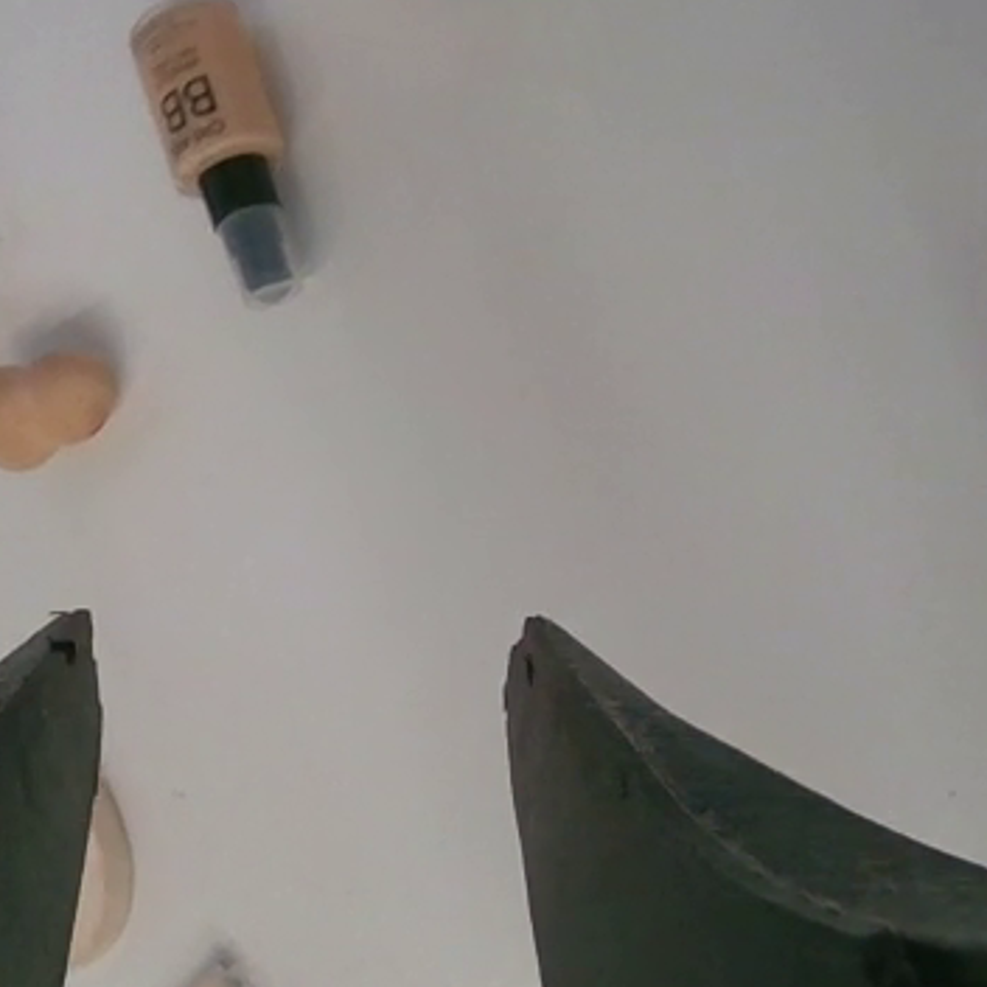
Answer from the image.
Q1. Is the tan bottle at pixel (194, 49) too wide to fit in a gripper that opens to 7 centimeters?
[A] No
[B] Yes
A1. A

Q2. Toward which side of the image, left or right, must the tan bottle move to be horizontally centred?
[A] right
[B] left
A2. A

